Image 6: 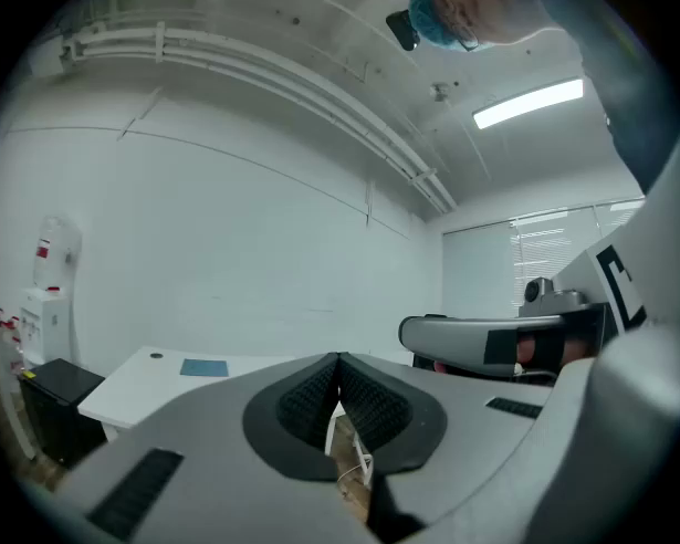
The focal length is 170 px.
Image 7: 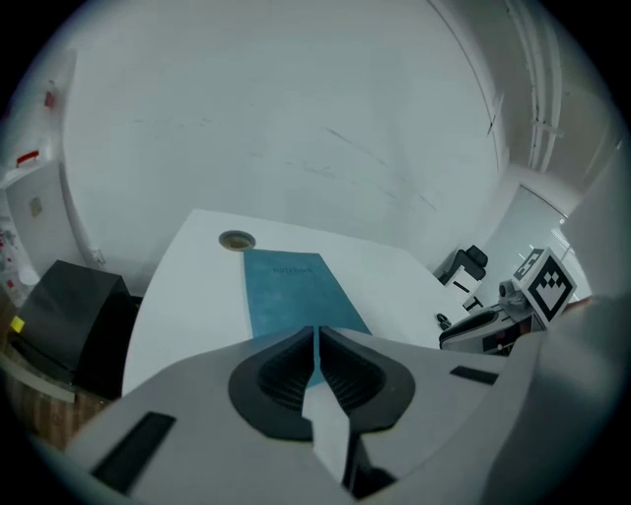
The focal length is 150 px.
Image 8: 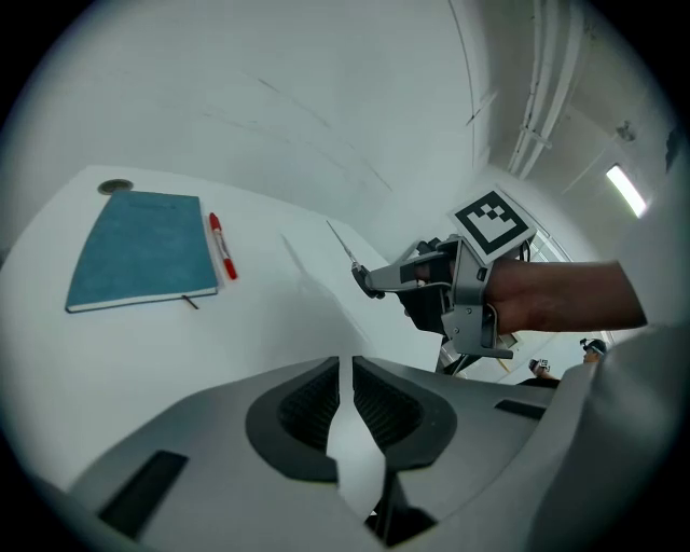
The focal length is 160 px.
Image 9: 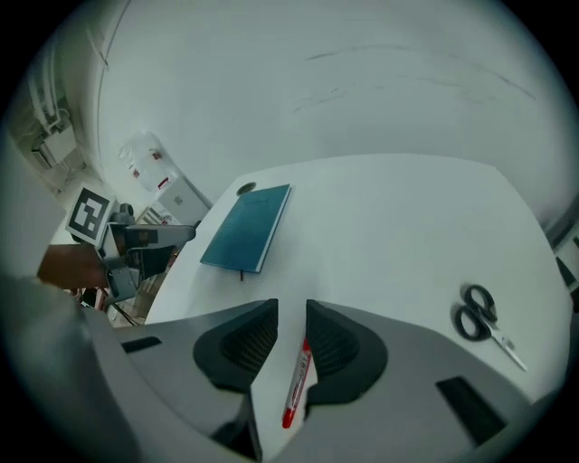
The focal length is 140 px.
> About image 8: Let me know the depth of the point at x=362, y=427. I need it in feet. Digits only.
0.4
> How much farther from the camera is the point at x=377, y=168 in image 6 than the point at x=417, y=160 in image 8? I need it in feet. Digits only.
3.3
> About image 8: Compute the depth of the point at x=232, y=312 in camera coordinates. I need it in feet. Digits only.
0.5
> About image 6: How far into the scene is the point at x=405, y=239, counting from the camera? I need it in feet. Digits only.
7.0
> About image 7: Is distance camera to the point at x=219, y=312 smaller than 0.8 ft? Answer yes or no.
Yes.
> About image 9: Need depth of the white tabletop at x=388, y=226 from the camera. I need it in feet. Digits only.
0.6
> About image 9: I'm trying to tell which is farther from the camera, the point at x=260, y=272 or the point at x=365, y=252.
point at x=260, y=272
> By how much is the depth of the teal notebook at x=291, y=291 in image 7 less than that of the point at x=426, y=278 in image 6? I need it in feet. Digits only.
7.1
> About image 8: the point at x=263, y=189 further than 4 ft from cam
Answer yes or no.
No.
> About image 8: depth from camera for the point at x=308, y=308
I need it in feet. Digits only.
0.7
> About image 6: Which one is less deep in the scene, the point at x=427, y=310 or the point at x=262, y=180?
point at x=262, y=180
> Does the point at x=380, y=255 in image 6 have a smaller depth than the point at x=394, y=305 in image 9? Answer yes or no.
No.
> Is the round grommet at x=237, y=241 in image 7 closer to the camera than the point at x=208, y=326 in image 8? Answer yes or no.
No.
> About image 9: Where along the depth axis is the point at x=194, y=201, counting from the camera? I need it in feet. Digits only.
3.5
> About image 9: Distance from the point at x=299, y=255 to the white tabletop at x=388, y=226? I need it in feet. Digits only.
0.5
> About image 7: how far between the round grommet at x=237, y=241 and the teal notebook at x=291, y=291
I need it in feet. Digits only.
0.5
